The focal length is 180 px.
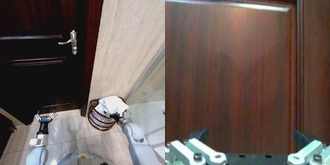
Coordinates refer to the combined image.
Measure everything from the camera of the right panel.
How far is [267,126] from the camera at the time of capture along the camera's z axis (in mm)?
467

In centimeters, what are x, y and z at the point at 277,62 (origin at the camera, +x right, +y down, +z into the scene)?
(8.1, -4.0, 48.1)

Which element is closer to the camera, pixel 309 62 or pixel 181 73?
pixel 181 73

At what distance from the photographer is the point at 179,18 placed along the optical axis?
0.455 metres

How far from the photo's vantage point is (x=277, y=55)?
482 mm

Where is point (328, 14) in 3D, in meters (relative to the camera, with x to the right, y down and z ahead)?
(0.225, -0.143, 0.504)

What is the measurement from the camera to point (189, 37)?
0.455m

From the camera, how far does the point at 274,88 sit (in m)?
0.476

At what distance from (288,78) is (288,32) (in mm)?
95

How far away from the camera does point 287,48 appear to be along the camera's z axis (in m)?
0.487

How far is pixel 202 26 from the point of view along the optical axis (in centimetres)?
46.1

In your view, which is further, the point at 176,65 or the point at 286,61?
the point at 286,61

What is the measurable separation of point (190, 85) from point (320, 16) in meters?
0.381

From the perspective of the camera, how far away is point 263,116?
0.467 metres

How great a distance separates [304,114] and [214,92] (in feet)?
0.779

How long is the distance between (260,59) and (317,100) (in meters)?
0.172
